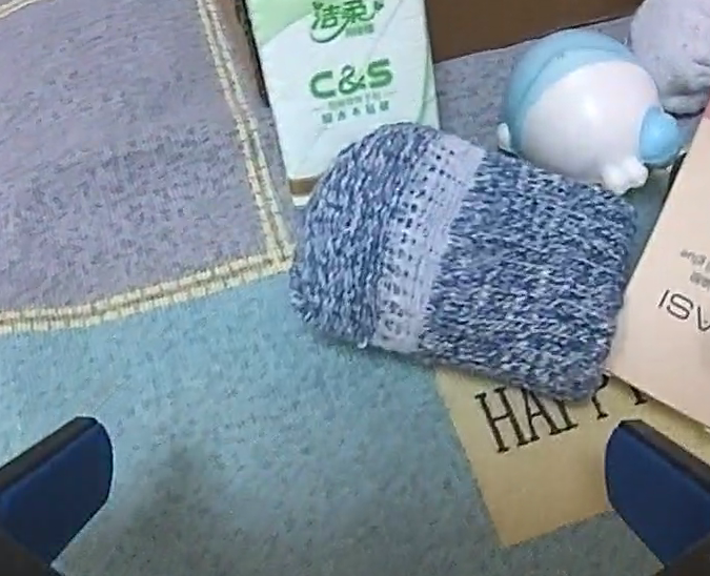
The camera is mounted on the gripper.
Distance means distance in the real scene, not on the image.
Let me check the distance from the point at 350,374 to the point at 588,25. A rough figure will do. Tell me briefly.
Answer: 6 in
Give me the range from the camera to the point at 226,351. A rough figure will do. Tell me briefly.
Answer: It's about 8 in away.
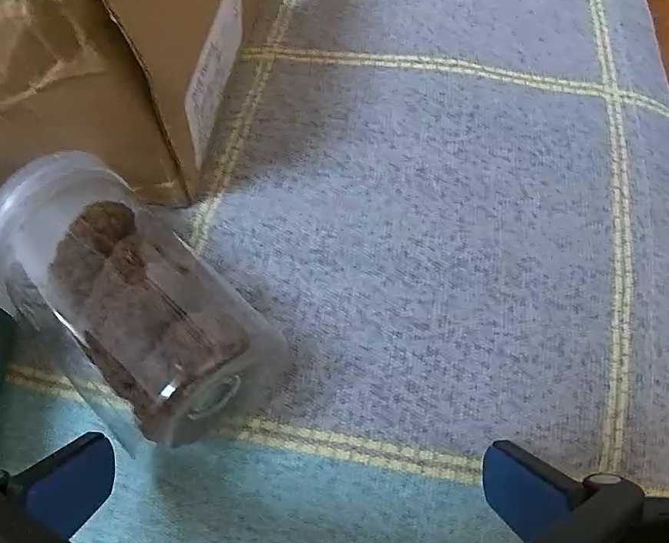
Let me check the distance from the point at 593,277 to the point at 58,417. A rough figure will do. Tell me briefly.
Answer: 7 in
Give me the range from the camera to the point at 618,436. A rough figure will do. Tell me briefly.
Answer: It's about 6 in away.
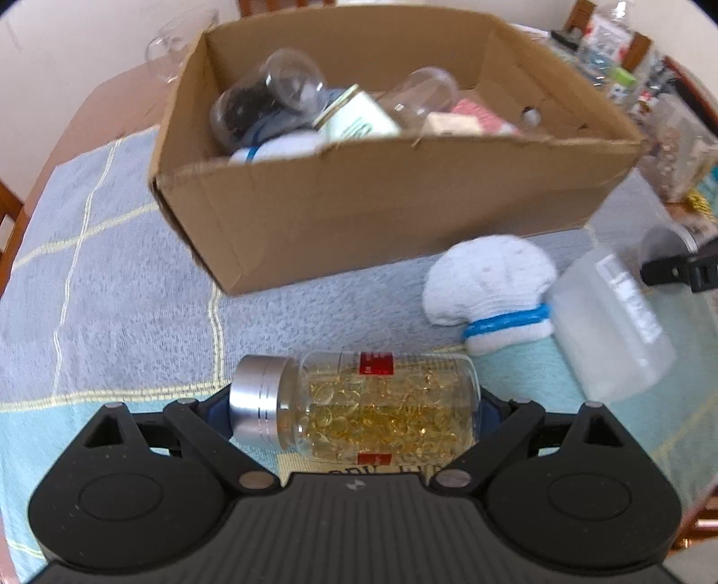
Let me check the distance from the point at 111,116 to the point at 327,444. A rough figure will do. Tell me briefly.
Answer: 19 in
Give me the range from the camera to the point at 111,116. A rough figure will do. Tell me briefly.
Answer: It's about 12 in away.
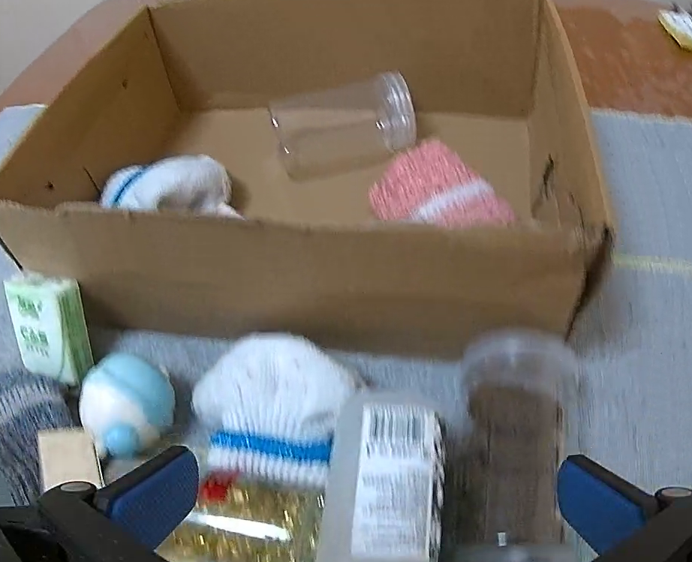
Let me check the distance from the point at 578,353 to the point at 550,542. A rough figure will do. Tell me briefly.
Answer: 5 in
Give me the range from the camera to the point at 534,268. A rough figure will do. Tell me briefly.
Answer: It's about 8 in away.
